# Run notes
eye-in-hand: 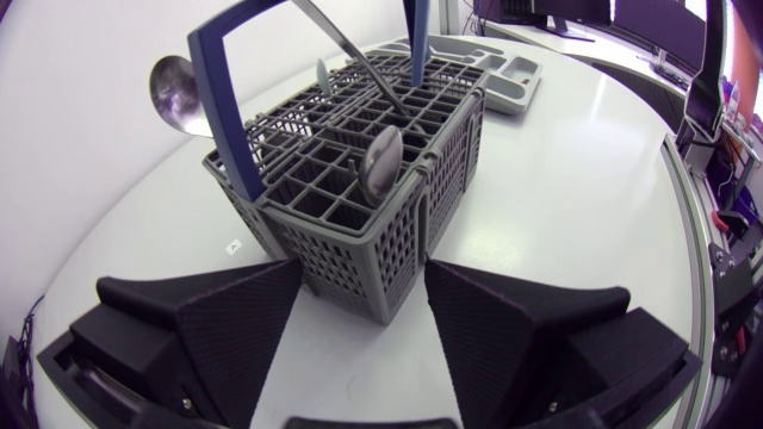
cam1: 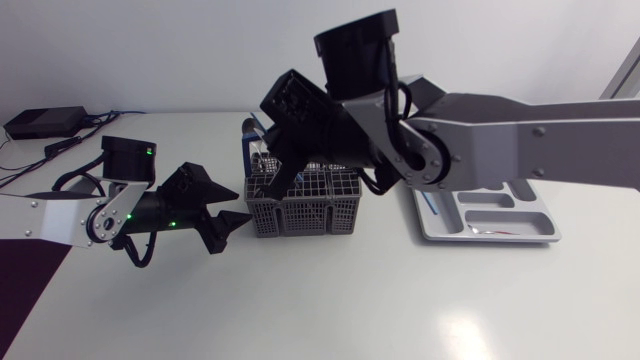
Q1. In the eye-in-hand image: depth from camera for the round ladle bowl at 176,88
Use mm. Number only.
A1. 129

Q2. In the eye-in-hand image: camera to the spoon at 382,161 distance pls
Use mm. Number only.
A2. 110

